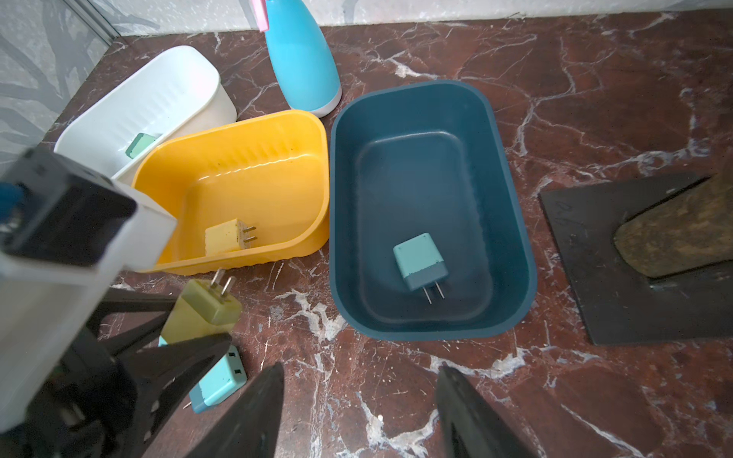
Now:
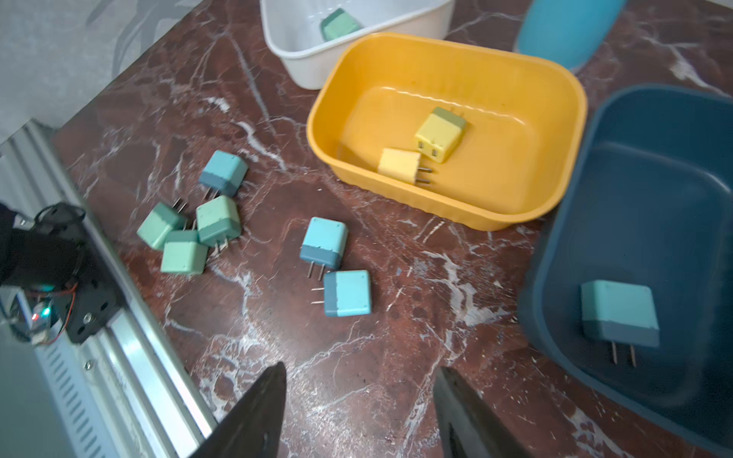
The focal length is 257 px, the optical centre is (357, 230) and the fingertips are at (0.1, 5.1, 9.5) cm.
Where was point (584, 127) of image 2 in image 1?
[329, 144]
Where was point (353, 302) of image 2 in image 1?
[216, 384]
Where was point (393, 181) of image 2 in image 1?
[220, 255]
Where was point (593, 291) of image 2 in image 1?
[396, 256]
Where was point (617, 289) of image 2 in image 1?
[407, 246]
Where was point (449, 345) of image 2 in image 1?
[322, 367]
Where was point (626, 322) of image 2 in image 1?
[421, 268]
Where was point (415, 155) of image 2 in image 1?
[232, 222]
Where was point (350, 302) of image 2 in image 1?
[214, 386]
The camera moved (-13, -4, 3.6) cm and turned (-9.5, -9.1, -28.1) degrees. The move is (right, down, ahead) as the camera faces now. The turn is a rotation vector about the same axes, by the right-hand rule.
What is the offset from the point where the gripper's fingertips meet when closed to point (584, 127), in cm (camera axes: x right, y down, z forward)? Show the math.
In image 1: (329, 144)
Lens distortion: small
Corrected for the turn = (329, 144) rotated by (9.5, 9.1, 28.1) degrees = (426, 101)
Disparity in x = 426 - 584 = -158 px
Pixels from centre = 426 - 357 = 69 px
Depth = (focal length * move right - pixels from centre * move ahead) / disparity = (257 * (-13) - 69 * 3.6) / (-158) = (-3341 - 248.4) / (-158) = -3589.4 / (-158) = 22.7 cm
Right of the camera ~ 20.1 cm
Down from the camera ~ -8.5 cm
Offset = (right, down, depth) - fingertips = (20.1, -8.5, 22.7) - (0.1, 5.1, 9.5) = (20.0, -13.6, 13.2) cm
If I closed now, would that point be between the fingertips? no
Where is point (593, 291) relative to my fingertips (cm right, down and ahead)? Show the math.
In image 1: (396, 256)
Lens distortion: small
Corrected for the turn = (396, 256) rotated by (9.5, 9.1, 28.1) degrees = (430, 241)
Disparity in x = 430 - 593 = -163 px
Pixels from centre = 430 - 357 = 73 px
Depth = (focal length * move right - pixels from centre * move ahead) / disparity = (257 * (-13) - 73 * 3.6) / (-163) = (-3341 - 262.8) / (-163) = -3603.8 / (-163) = 22.1 cm
Right of the camera ~ 20.4 cm
Down from the camera ~ 4.9 cm
Offset = (right, down, depth) - fingertips = (20.4, 4.9, 22.1) - (0.1, 5.1, 9.5) = (20.3, -0.2, 12.6) cm
If I closed now, would that point be between the fingertips? no
